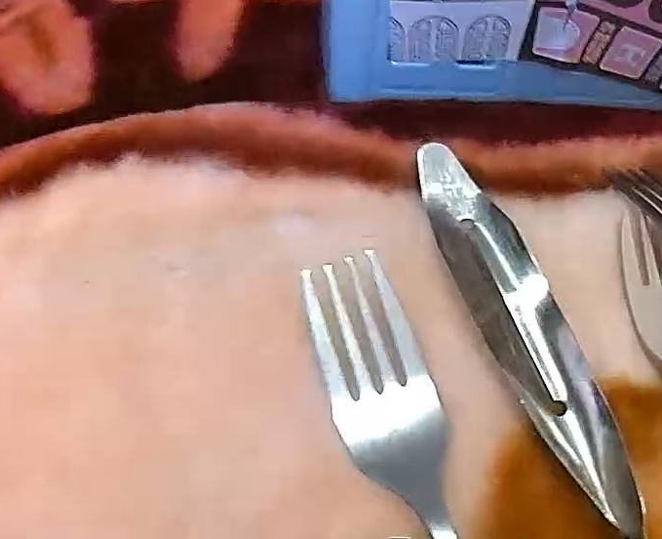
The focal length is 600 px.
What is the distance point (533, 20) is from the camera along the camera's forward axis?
0.169 meters

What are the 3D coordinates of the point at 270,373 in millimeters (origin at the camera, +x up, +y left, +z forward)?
(-24, 14, 139)

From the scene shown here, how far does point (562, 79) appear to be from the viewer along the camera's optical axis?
0.616 ft

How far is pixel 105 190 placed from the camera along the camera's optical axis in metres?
0.171

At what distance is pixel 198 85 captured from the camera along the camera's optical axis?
0.205m

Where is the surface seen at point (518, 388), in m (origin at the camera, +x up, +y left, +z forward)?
(-0.027, -0.043, 0.133)

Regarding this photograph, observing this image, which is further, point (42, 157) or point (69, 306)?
point (42, 157)

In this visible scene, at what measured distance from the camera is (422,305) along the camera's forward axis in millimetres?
148

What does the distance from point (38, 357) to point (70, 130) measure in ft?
0.278

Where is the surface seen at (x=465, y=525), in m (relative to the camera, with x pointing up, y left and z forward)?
(-0.054, -0.028, 0.118)

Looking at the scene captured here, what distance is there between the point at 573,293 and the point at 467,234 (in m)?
0.032

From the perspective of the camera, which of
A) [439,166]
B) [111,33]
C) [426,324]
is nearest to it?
[426,324]

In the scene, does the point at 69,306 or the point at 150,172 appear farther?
the point at 150,172

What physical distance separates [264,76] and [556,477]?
0.160 m

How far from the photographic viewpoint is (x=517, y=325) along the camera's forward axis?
0.459 feet

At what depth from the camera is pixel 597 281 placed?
0.496 feet

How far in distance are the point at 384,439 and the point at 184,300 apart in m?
0.061

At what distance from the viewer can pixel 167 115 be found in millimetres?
190

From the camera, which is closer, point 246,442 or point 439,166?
point 246,442

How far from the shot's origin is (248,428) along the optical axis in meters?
0.132

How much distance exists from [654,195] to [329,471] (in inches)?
4.93

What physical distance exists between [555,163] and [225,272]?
0.103 m

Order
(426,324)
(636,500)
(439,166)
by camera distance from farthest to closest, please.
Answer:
(439,166) > (426,324) > (636,500)
